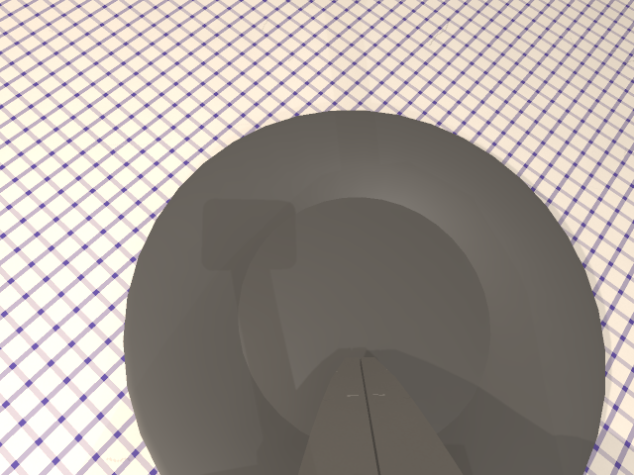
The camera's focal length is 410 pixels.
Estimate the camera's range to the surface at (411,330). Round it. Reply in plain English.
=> 18 cm from the camera.
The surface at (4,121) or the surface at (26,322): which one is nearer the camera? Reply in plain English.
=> Pretty sure it's the surface at (26,322).
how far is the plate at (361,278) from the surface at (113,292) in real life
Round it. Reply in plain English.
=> It's about 11 cm.
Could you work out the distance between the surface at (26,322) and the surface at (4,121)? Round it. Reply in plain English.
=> They're about 11 cm apart.
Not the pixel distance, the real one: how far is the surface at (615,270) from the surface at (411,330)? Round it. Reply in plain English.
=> Best guess: 11 cm.
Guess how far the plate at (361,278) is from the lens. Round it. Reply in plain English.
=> 19 cm or so.
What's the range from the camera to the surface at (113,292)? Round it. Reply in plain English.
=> 18 cm or so.
